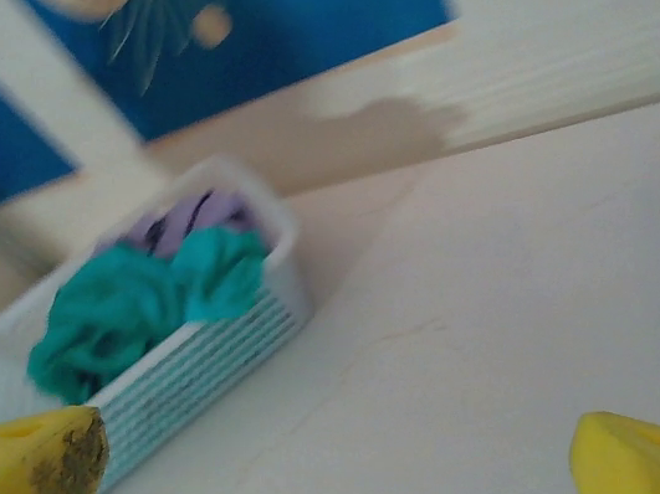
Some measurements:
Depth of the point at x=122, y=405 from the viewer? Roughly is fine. Approximately 14 inches.
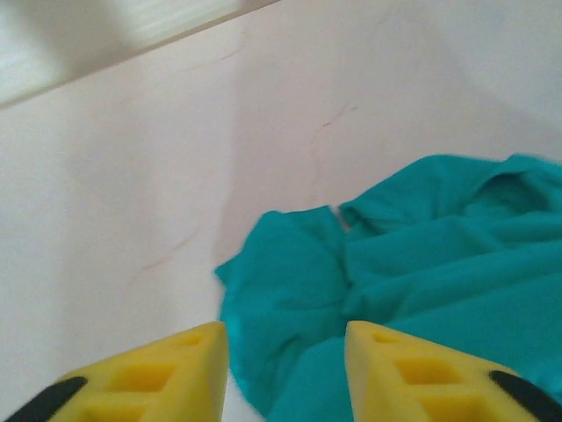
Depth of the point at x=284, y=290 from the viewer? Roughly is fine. Approximately 11 inches.
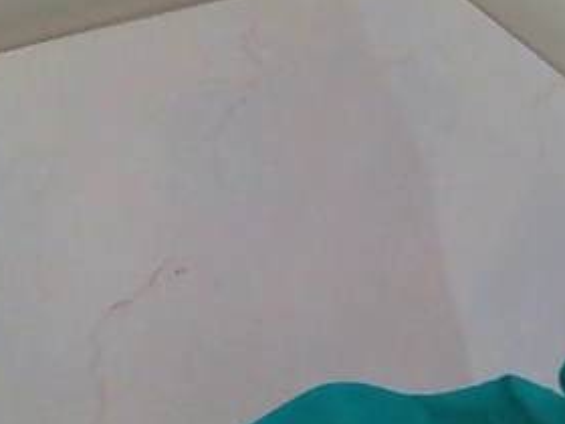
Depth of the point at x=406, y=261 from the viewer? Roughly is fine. Approximately 20 inches.
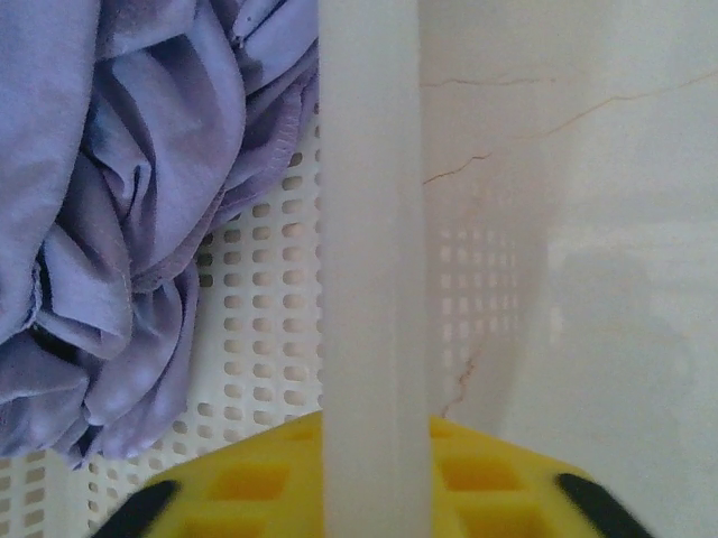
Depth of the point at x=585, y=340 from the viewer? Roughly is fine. Approximately 5 inches.
